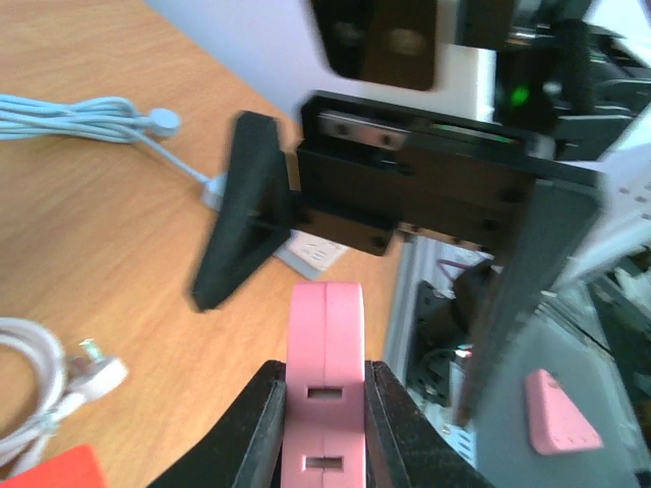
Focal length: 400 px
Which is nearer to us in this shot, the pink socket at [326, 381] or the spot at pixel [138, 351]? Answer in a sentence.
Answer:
Between the pink socket at [326, 381] and the spot at pixel [138, 351], the one more in the foreground is the pink socket at [326, 381].
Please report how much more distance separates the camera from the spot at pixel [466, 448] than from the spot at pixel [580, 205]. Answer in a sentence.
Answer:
From the camera, the spot at pixel [466, 448] is more distant than the spot at pixel [580, 205] by 36.3cm.
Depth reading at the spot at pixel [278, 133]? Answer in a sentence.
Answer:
In camera coordinates, the spot at pixel [278, 133] has a depth of 16.0cm.
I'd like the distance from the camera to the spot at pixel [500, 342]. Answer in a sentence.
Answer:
The spot at pixel [500, 342] lies at roughly 11.1cm from the camera.
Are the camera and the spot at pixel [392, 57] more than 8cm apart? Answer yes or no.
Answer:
yes
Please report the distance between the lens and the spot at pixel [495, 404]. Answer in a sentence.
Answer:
Looking through the camera, the spot at pixel [495, 404] is about 57.8cm away.
